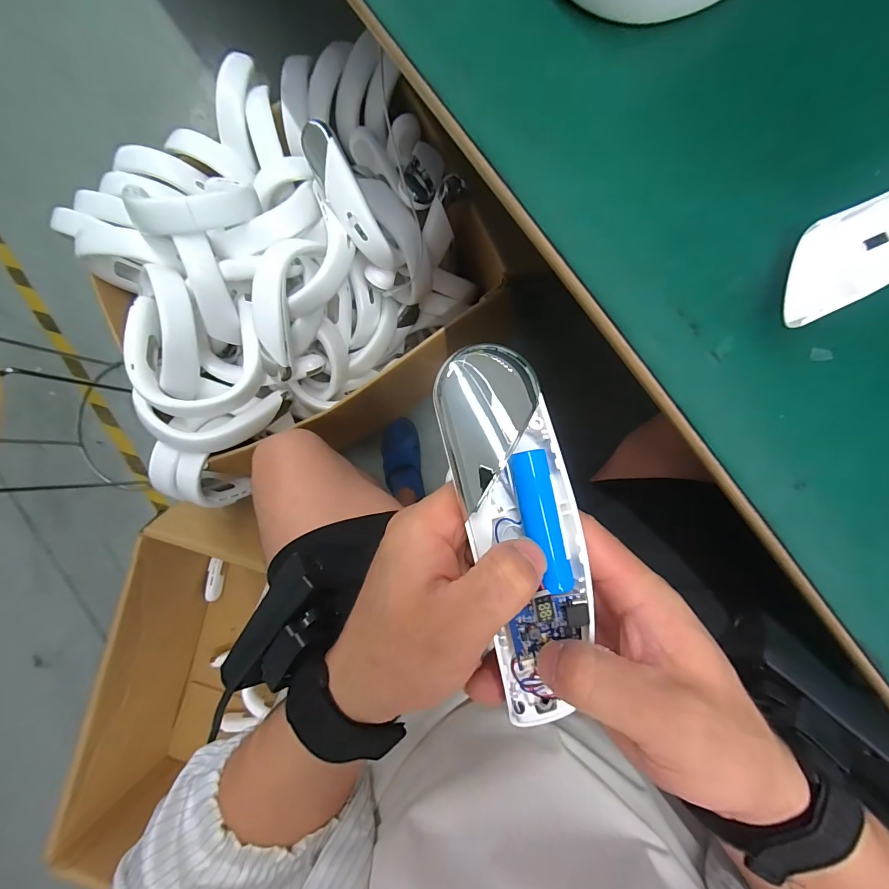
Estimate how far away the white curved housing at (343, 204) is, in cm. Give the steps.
Edges: (309, 120), (384, 269)
True size ≈ 24.2 cm
Apparent size = √((384 − 309)² + (269 − 120)²) = 167 px
Focal length ≈ 390 px
Depth = focal length × true size ÷ apparent size = 390 × 24.2 ÷ 167 = 56.5 cm
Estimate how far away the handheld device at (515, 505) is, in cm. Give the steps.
Edges: (476, 345), (566, 717)
True size ≈ 18.2 cm
Apparent size = √((566 − 476)² + (717 − 345)²) = 383 px
Depth = focal length × true size ÷ apparent size = 390 × 18.2 ÷ 383 = 18.5 cm
